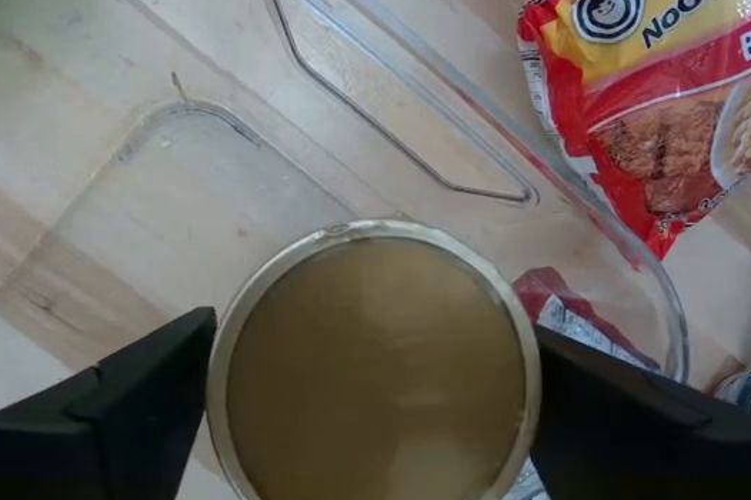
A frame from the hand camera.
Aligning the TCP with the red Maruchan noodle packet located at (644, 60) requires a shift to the right.
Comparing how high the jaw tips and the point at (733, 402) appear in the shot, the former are higher.
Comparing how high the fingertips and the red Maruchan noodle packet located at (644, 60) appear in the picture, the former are lower.
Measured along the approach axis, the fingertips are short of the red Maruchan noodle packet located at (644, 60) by 86 millimeters.
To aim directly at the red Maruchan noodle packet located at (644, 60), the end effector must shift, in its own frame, up.
